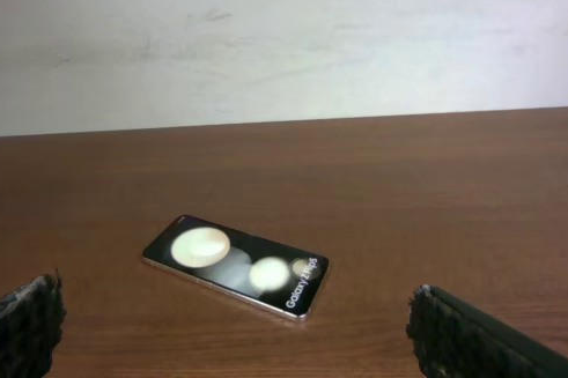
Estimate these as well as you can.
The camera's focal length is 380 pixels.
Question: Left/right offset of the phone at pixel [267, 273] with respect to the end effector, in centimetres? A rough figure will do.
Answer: Maybe 2 centimeters right.

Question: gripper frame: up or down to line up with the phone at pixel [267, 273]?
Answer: Go down.

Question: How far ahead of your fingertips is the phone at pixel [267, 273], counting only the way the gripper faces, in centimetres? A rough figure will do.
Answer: 18 centimeters ahead.

